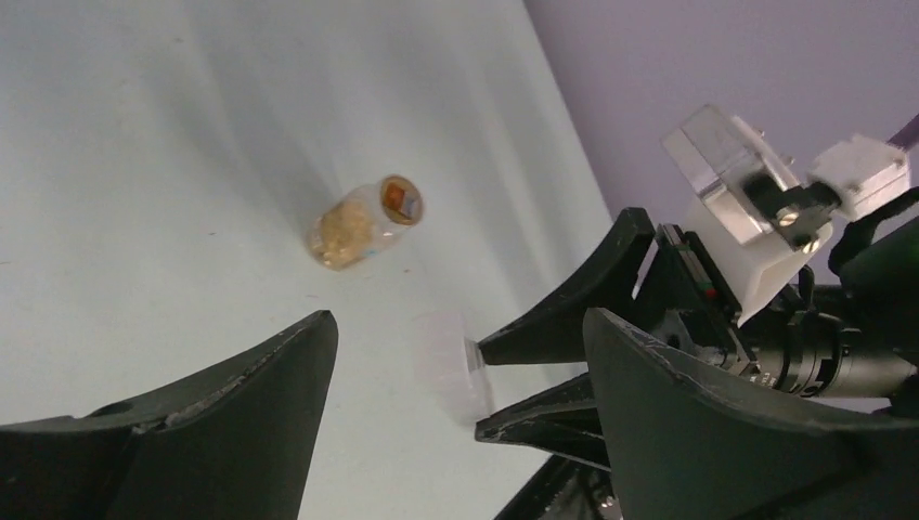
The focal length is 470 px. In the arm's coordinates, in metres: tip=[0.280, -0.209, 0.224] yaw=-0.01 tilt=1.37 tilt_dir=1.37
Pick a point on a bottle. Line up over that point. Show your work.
Bottle: pixel (377, 211)
Going straight down, the gripper lands at: (227, 396)
Gap right in the picture: about 0.045 m
Gap up in the picture: about 0.114 m
Picture right, in the arm's axes = (cos(yaw), sin(yaw)) = (cos(-0.01), sin(-0.01)) = (1.000, -0.010)
Picture up, in the arm's axes = (-sin(yaw), cos(yaw)) = (0.010, 1.000)
Move = gap right * picture right + gap up * picture up = 0.045 * (1.000, -0.010) + 0.114 * (0.010, 1.000) = (0.046, 0.114) m
Target = tip + move = (0.280, -0.209) + (0.046, 0.114) = (0.326, -0.095) m
Distance to move = sqrt(0.046^2 + 0.114^2) = 0.123 m
Lined up before moving (within 0.02 m)? 0.123 >= 0.02, so no
